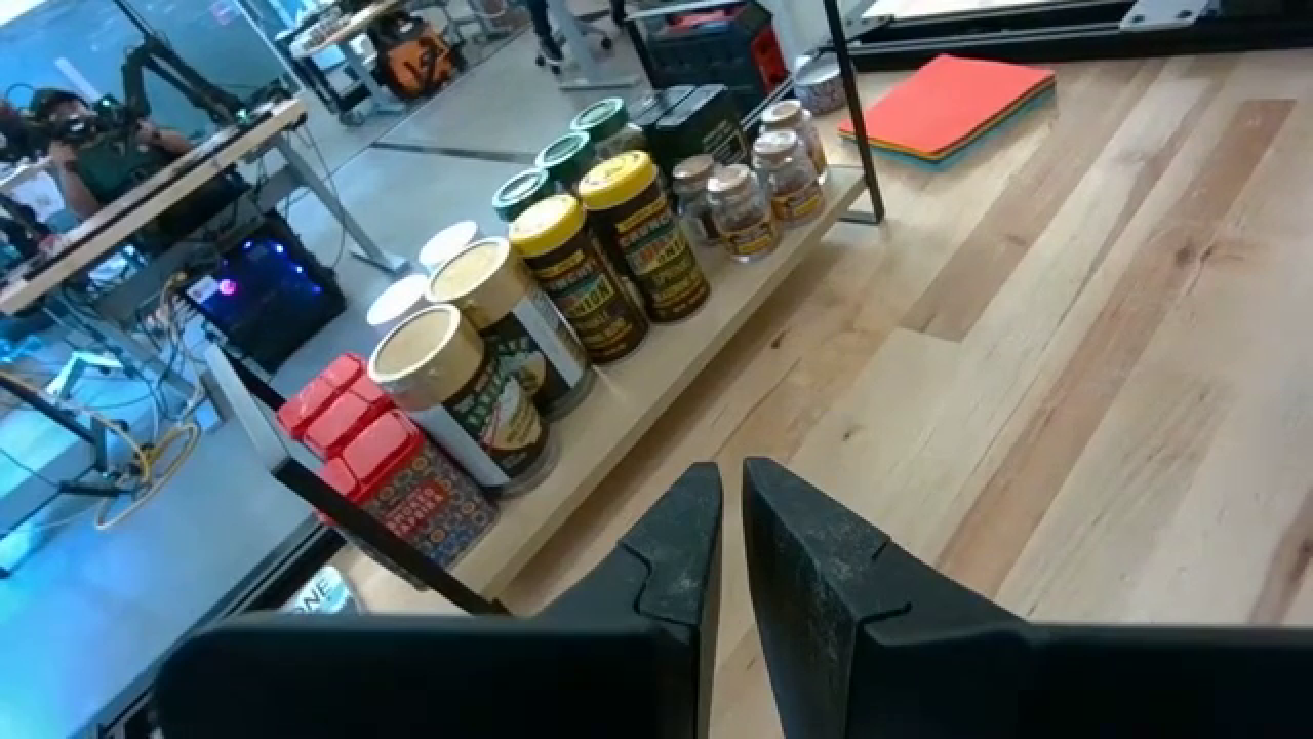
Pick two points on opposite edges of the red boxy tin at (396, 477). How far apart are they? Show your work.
True size ≈ 8.9 cm
Endpoints: (355, 438), (469, 547)
Size in pixels = √((469 - 355)² + (547 - 438)²) = 158 px
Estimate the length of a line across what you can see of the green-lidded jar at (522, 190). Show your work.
True size ≈ 4.3 cm
Endpoints: (494, 210), (547, 175)
Size in pixels = √((547 - 494)² + (210 - 175)²) = 64 px
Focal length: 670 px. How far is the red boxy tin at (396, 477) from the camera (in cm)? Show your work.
Distance from the camera = focal length · true size / size in pixels = 670 · 8.9 / 158 = 37.7 cm
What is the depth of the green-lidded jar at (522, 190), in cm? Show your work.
Distance from the camera = focal length · true size / size in pixels = 670 · 4.3 / 64 = 45.0 cm
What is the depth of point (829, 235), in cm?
53.3
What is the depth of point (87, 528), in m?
2.674
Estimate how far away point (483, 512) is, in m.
0.391
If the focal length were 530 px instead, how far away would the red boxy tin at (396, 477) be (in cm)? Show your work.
Distance from the camera = focal length · true size / size in pixels = 530 · 8.9 / 158 = 29.9 cm
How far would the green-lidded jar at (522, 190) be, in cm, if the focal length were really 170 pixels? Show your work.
Distance from the camera = focal length · true size / size in pixels = 170 · 4.3 / 64 = 11.4 cm
